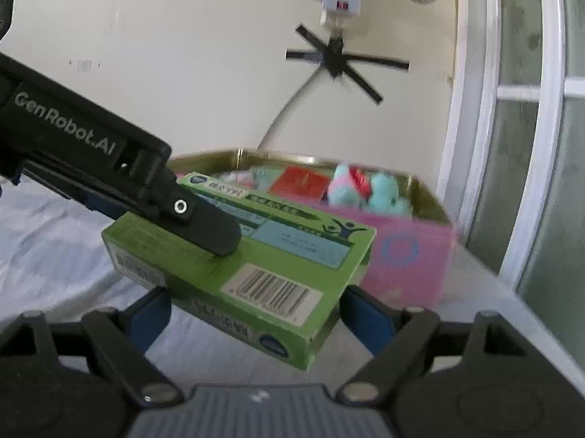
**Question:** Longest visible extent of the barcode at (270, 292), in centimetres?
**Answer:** Maybe 3.2 centimetres.

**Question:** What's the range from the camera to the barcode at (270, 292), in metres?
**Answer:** Approximately 0.121 metres.

